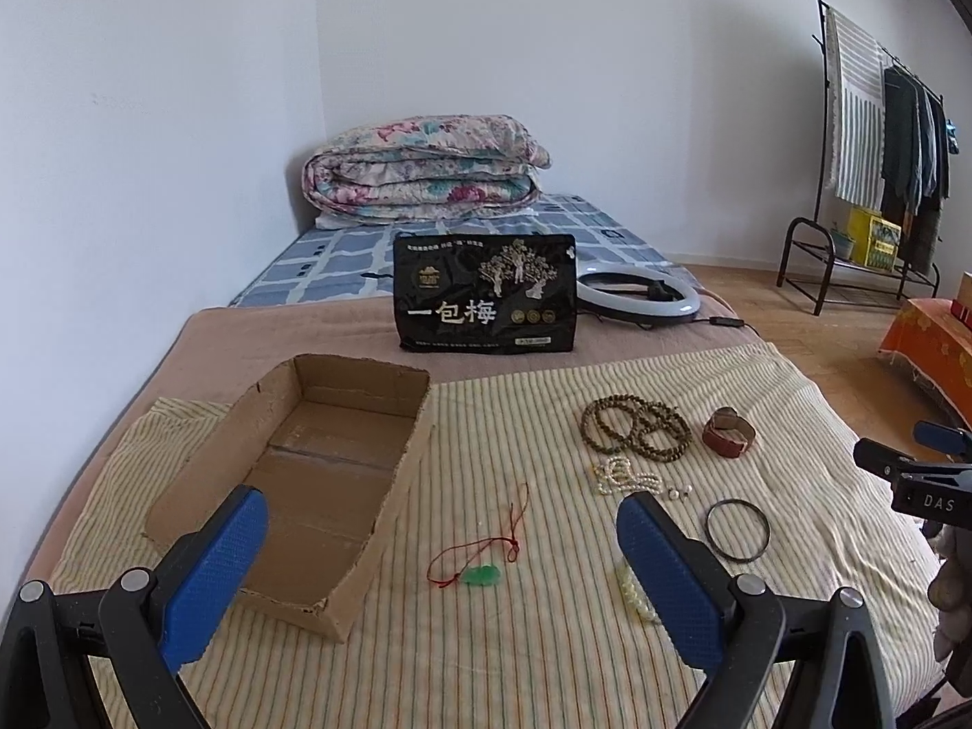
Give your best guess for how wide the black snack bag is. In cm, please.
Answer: 15.0 centimeters
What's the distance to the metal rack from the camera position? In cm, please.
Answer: 142.2 centimeters
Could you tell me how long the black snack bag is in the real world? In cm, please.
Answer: 23.1 centimeters
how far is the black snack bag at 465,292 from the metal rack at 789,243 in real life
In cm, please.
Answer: 192.5 centimeters
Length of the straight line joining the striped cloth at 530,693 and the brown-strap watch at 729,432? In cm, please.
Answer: 34.8 centimeters
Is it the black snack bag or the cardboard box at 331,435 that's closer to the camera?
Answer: the cardboard box
